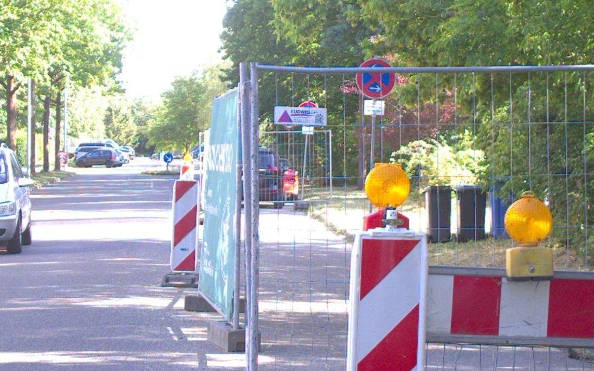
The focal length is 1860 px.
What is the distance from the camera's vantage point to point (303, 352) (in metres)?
14.0

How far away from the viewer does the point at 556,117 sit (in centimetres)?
2200

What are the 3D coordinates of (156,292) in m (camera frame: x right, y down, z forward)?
(-1.47, 1.11, 19.44)

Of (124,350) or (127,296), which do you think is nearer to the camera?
(124,350)

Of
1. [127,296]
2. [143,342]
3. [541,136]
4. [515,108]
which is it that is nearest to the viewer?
[143,342]

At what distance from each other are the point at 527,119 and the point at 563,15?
6955 mm

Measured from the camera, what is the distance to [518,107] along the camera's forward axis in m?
25.8

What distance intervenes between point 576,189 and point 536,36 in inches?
72.6

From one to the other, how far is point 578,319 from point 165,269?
51.2ft

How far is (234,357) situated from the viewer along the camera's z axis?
44.9 feet

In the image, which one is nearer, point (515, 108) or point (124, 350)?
point (124, 350)

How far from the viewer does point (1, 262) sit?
24691mm

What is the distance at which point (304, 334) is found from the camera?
15.5 metres

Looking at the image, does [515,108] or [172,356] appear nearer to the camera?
[172,356]

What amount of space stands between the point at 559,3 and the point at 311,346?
5.69 m

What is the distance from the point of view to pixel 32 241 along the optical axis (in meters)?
27.5

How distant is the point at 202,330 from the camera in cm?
1553

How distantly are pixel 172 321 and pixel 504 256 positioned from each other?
8.39 m

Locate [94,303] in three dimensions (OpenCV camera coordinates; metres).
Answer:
(-1.99, 1.15, 18.15)

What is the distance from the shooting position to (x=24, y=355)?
13.5 metres

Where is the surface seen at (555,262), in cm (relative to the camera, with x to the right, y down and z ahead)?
(308, 92, 2225)

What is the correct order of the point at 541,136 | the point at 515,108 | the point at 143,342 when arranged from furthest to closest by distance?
the point at 515,108 → the point at 541,136 → the point at 143,342

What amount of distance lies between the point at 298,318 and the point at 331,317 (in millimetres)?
420
